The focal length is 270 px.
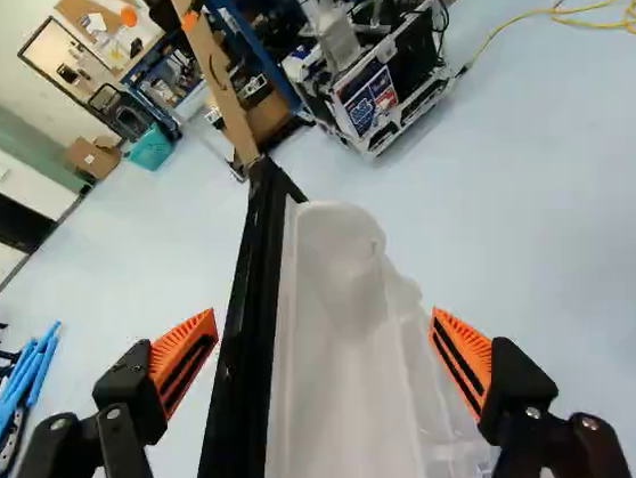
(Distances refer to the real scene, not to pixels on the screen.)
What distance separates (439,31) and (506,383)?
153.7cm

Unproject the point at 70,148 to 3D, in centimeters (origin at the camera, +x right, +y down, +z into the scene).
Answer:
(-435.1, -157.6, 483.8)

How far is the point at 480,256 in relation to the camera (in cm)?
91.8

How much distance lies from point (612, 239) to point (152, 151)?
429.9 cm

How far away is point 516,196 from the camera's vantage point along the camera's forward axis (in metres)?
0.966

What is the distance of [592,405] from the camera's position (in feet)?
1.886

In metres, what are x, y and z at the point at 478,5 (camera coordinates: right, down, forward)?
(0.994, -1.450, 1.737)

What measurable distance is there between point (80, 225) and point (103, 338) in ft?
11.378

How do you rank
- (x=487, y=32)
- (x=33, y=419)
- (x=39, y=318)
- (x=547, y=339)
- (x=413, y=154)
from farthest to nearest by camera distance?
(x=39, y=318), (x=33, y=419), (x=487, y=32), (x=413, y=154), (x=547, y=339)

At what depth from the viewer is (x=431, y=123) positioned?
139.3 centimetres

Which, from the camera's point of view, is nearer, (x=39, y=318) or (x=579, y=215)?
(x=579, y=215)

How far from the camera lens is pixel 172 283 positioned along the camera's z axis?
191.1cm

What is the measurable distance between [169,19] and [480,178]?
3.804m

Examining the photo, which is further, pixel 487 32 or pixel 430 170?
pixel 487 32

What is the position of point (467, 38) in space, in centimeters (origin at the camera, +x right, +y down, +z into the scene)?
(86.3, -115.4, 161.5)

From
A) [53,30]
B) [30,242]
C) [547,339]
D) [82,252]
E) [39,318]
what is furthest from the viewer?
[30,242]

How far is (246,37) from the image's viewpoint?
1617 mm

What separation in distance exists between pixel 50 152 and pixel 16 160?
1.827ft

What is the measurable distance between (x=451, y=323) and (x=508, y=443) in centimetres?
6.8

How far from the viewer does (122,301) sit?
2181 mm

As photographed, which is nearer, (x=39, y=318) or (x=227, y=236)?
(x=227, y=236)

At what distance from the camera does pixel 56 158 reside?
16.562 ft

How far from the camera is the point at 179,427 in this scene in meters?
1.176
